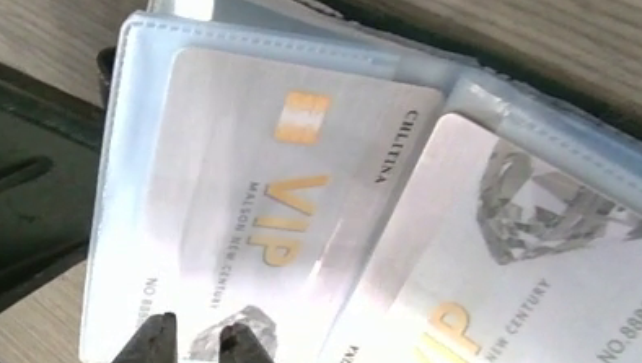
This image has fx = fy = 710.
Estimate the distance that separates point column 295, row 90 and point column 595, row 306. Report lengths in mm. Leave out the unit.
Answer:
66
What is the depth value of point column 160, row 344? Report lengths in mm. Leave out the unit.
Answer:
120
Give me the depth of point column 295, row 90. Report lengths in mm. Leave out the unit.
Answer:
136
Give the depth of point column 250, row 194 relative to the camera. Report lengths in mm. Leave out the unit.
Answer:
141
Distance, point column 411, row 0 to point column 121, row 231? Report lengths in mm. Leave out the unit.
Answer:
74
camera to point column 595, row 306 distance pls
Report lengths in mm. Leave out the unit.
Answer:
132
